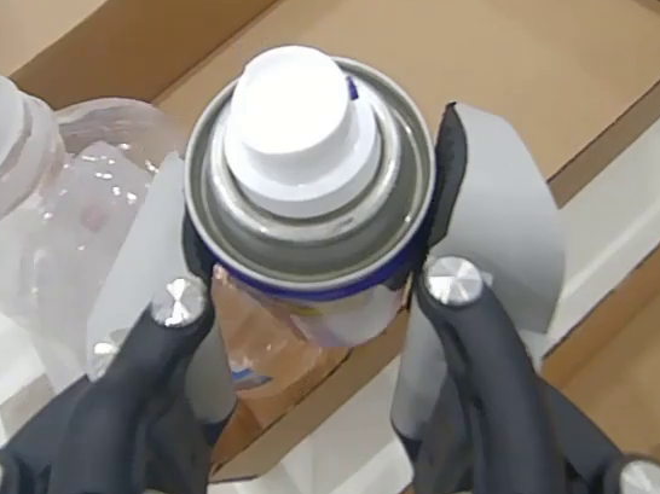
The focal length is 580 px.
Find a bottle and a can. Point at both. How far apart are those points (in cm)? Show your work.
Bottle: pixel (42, 190), depth ≈ 12.5 cm
Can: pixel (311, 172), depth ≈ 8.9 cm
Offset across the image ≈ 5.9 cm
Depth offset = 12.5 - 8.9 = 3.6 cm
Total distance = √(offset across the image² + depth offset²) = √(5.9² + 3.6²) = 6.9 cm
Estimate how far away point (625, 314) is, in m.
0.208
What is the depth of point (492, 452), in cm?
6.8
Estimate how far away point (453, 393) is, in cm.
8.2
